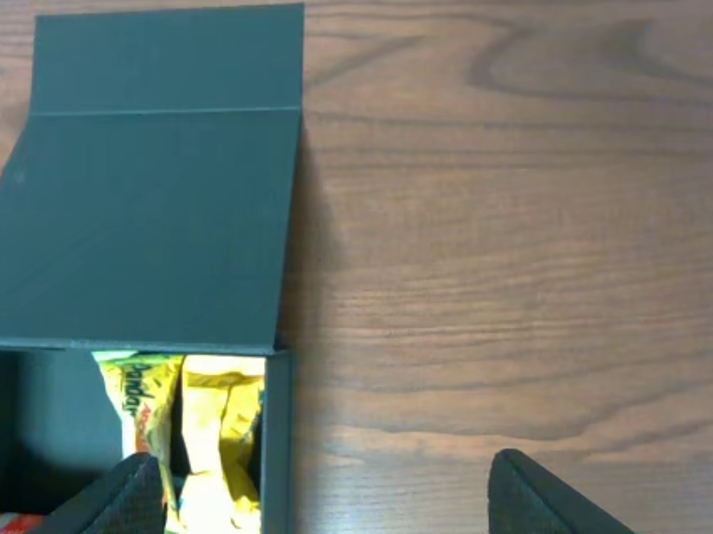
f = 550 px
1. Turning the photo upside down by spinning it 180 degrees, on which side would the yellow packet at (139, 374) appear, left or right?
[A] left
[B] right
B
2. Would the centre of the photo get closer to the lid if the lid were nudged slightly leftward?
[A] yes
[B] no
B
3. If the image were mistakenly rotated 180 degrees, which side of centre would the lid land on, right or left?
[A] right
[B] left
A
